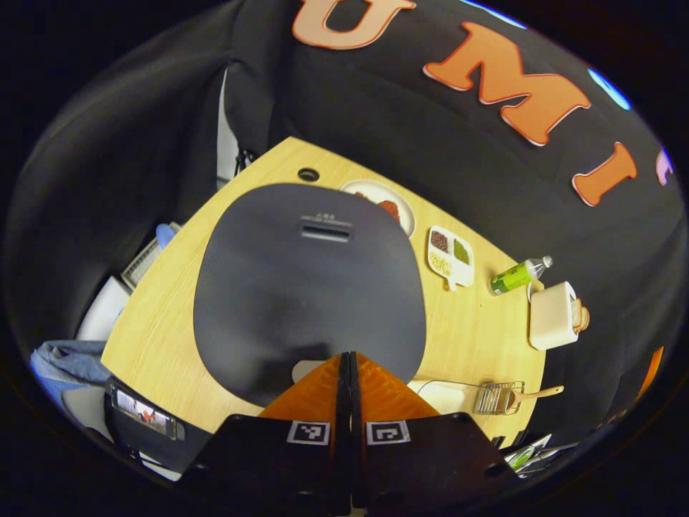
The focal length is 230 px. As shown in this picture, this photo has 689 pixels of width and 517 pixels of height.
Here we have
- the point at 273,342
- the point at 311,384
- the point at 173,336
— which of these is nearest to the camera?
the point at 311,384

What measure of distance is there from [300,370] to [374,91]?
0.647 m

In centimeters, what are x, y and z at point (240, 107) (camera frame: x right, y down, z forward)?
(-40.0, -66.7, 63.2)

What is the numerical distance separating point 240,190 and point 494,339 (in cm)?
71.8

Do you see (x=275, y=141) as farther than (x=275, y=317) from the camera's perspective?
Yes

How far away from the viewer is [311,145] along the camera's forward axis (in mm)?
609

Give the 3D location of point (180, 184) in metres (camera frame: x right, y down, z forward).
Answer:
(-0.687, -0.360, 0.736)

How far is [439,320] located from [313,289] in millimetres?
338

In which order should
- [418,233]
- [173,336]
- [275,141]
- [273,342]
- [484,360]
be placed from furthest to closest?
[275,141]
[418,233]
[484,360]
[173,336]
[273,342]

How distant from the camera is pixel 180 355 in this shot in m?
0.243

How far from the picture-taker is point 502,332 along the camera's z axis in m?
0.462

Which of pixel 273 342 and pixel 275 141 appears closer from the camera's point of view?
pixel 273 342

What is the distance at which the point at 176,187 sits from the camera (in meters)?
0.716

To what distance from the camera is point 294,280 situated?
0.571 feet

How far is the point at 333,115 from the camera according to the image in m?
0.548

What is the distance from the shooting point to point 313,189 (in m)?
0.238

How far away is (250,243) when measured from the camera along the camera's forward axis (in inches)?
6.98

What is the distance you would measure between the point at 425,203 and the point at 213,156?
93.8cm

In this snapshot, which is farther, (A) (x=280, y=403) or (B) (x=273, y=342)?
(B) (x=273, y=342)

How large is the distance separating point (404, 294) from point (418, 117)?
51.1cm

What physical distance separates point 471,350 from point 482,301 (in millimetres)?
146

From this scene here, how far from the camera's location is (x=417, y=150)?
53.0cm

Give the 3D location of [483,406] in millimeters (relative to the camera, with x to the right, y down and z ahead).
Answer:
(283, 338, 304)
